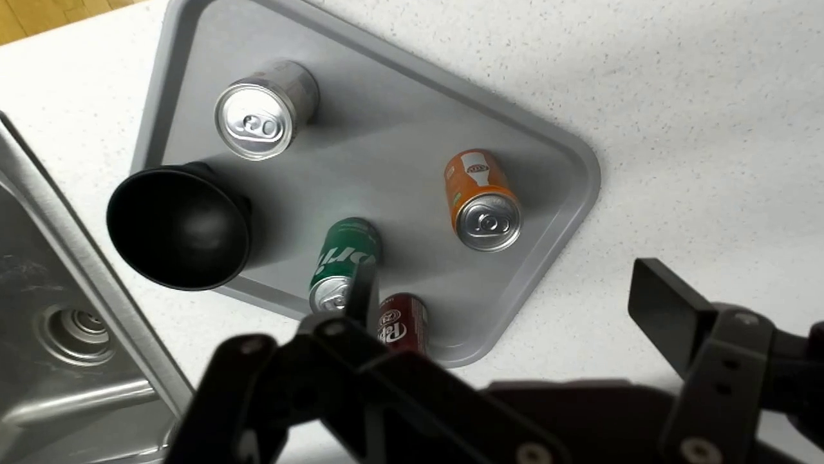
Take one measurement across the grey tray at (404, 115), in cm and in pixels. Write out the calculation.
True span ~ 41.2 cm
Edge pixels: (149, 92), (537, 282)
Span in pixels = sqrt((537 - 149)**2 + (282 - 92)**2) = 432 px
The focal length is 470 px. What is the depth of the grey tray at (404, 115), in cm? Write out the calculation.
Depth = focal length * true span / span in pixels = 470 * 41.2 / 432 = 44.8 cm
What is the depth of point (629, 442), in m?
0.079
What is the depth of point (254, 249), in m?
0.493
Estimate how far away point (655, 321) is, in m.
0.144
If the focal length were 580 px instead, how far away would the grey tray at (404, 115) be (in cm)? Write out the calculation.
Depth = focal length * true span / span in pixels = 580 * 41.2 / 432 = 55.3 cm
